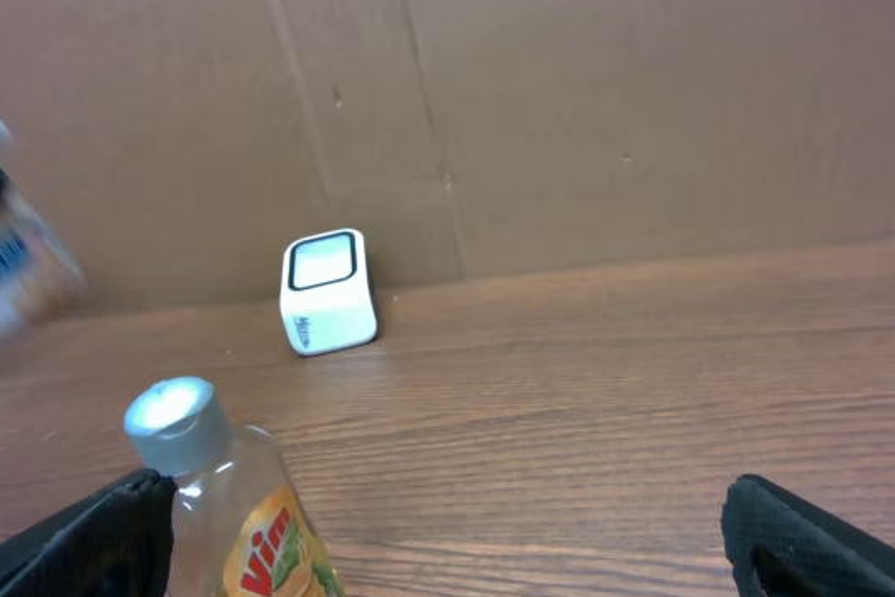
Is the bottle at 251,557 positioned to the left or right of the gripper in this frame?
Left.
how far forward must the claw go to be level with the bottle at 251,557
7.5 centimetres.
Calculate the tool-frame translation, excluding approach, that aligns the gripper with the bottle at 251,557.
8.1 centimetres left and 10.4 centimetres down.
